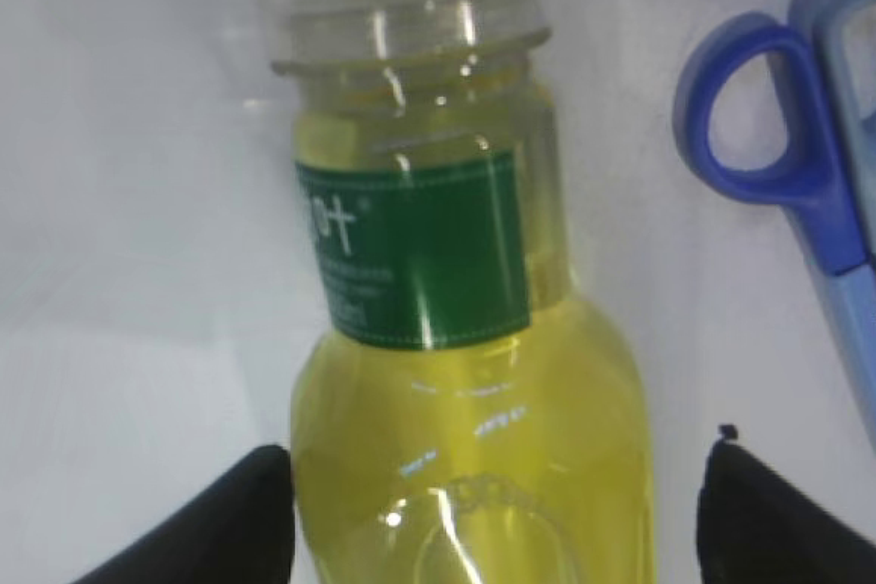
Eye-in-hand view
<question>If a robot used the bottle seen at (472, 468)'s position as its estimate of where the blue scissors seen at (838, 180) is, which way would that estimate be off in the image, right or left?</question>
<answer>left</answer>
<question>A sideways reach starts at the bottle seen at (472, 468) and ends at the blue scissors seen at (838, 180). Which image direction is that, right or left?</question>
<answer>right</answer>
